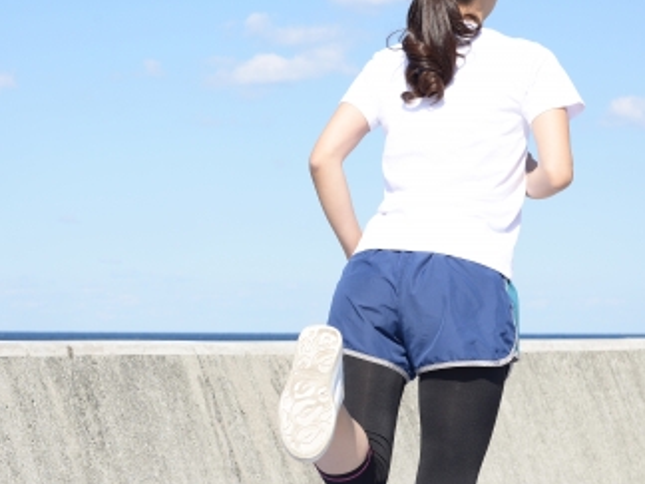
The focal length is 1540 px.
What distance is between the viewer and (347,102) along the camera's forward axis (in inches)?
151

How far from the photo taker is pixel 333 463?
3.54 metres

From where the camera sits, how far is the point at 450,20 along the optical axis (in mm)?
3695

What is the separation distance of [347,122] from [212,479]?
5.59ft

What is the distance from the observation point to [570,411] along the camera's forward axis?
6915mm

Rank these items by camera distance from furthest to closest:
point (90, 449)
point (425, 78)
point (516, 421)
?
point (516, 421) > point (90, 449) > point (425, 78)

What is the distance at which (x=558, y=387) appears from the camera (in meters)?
6.90

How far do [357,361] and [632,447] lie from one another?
3884mm

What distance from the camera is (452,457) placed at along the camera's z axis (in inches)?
145

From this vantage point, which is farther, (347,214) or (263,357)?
(263,357)

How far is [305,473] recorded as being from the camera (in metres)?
5.43

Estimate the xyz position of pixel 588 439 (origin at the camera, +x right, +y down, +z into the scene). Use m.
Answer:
(1.19, 0.88, 6.98)

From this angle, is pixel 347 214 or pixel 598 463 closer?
pixel 347 214

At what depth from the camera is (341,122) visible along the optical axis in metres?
3.84

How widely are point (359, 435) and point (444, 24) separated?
0.99 metres

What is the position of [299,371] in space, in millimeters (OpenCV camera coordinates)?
(-51, 285, 3409)

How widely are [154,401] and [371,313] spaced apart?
1.56 m

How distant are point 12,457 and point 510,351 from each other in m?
1.64

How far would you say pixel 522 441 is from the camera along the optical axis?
21.5 ft

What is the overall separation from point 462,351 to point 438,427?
21cm

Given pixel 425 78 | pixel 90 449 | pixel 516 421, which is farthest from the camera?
pixel 516 421

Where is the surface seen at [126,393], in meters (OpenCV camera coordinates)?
(-0.63, 0.48, 4.93)

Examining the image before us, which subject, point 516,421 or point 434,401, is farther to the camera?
point 516,421
